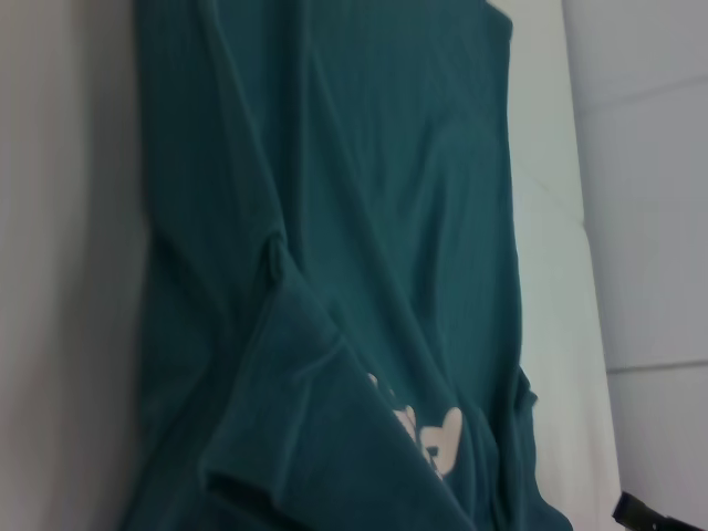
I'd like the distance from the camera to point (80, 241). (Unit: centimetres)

24.4

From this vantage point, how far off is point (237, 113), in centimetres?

31.4

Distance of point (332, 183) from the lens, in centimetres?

38.0

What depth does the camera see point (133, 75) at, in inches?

11.0

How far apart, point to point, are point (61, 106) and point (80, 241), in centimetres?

5.0

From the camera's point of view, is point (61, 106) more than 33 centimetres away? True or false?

False.

